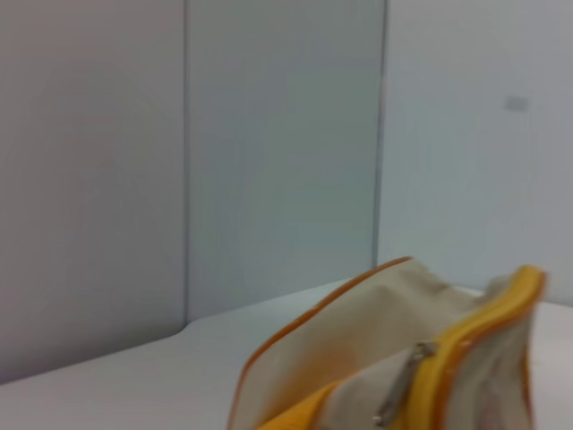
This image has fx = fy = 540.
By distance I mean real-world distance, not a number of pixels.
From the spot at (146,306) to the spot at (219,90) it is 9.4in.
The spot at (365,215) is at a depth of 33.9in.
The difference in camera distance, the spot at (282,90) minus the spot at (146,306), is 5.4in.
